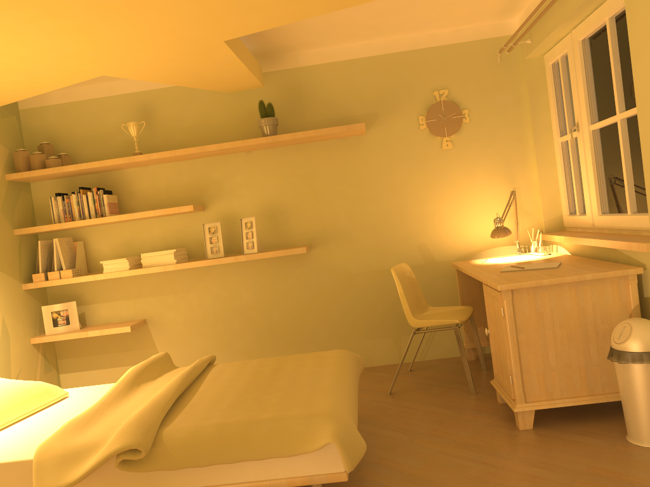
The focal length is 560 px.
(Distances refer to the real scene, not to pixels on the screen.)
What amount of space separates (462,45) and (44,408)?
3.55 m

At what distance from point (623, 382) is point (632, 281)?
512 millimetres

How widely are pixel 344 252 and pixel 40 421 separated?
231cm

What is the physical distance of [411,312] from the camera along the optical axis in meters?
3.50

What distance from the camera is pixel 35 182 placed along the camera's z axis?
4346mm

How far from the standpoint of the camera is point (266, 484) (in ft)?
6.86

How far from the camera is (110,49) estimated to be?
2.89 meters

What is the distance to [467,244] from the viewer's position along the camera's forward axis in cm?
417

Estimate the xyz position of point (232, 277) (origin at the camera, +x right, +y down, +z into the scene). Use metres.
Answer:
(-0.71, 0.26, 4.29)

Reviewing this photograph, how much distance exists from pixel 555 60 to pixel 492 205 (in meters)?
1.07

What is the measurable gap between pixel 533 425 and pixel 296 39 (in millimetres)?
2824

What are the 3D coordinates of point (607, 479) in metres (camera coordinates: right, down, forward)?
(1.09, 0.91, 2.17)

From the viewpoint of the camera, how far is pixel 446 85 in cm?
413

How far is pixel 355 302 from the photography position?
424 centimetres

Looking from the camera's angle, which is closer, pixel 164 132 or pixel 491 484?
pixel 491 484

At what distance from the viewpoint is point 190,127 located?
4258 millimetres

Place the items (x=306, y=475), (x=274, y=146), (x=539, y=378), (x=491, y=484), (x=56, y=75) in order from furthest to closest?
(x=274, y=146), (x=56, y=75), (x=539, y=378), (x=491, y=484), (x=306, y=475)

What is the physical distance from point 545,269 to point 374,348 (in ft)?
5.28

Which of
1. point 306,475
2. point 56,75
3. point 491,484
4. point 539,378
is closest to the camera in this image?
point 306,475

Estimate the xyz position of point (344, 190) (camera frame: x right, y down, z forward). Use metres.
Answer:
(0.14, -0.40, 4.21)

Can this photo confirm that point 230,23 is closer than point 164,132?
Yes

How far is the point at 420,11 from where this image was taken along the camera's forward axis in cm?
364

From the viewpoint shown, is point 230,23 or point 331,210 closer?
point 230,23
